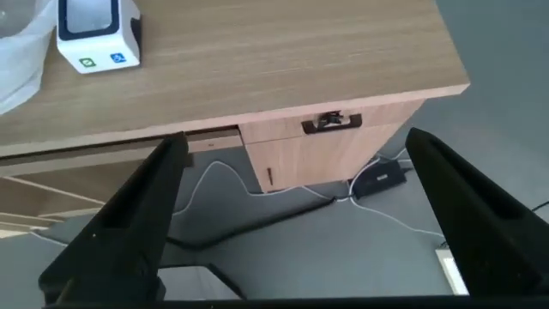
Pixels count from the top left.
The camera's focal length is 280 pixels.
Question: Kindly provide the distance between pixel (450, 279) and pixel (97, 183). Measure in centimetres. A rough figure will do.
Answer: Approx. 121 centimetres.

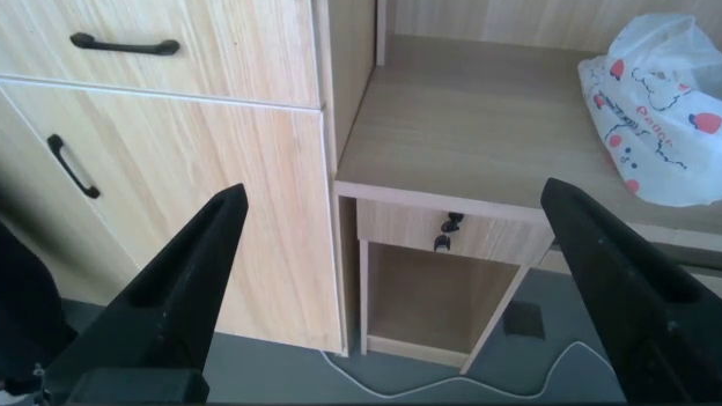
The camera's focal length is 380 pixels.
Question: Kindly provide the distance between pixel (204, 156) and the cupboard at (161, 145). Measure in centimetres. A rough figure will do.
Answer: Approx. 6 centimetres.

